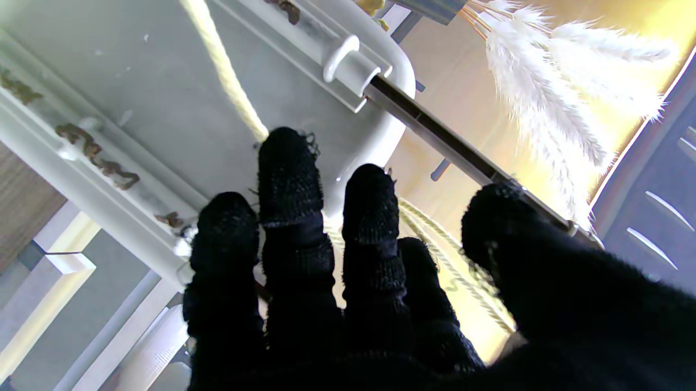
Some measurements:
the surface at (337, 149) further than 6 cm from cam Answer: Yep.
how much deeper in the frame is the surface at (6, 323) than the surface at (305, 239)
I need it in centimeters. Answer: by 28.4 cm
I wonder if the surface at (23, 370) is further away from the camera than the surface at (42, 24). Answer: Yep.
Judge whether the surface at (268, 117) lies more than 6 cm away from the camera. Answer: Yep.
